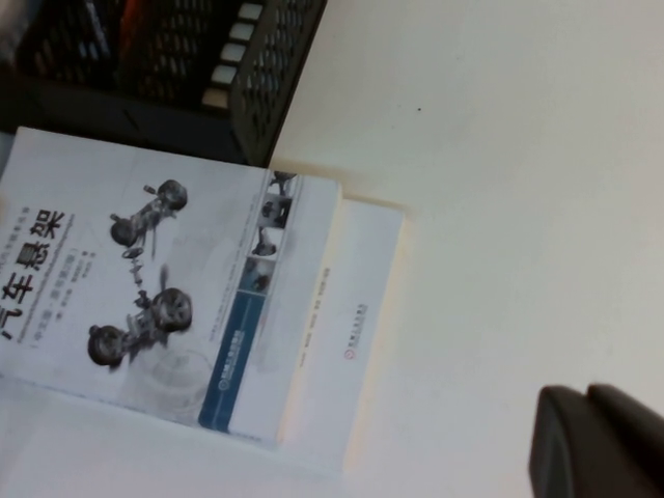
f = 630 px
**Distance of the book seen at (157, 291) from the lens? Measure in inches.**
Close to 17.4 in.

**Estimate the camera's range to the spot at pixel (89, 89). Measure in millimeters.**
Roughly 426 mm.

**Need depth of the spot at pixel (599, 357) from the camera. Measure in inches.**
I'd say 16.3 in.

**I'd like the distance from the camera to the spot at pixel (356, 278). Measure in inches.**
Looks like 17.4 in.

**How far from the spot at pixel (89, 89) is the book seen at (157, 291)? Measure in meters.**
Around 0.143 m, point to point.

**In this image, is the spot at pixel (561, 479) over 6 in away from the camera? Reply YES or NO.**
NO

